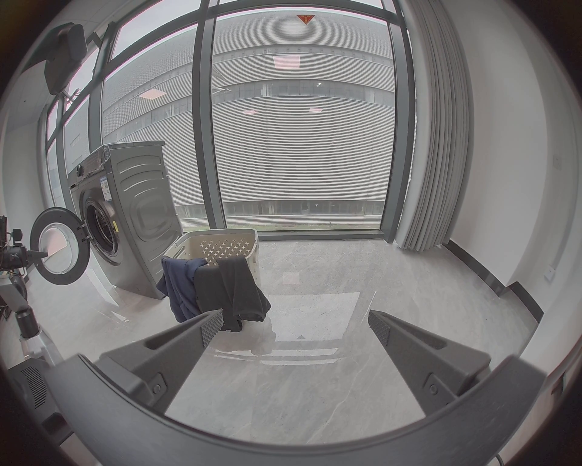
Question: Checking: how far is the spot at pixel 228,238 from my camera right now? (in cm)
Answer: 72.8 centimeters

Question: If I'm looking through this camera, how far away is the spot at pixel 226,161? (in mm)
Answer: 1103 millimeters

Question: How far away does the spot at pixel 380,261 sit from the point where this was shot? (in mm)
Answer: 1017 millimeters

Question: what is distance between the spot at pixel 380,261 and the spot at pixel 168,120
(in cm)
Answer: 196.1 centimeters

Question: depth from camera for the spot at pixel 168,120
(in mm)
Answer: 889 millimeters

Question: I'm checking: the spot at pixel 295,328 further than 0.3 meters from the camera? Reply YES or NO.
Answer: YES

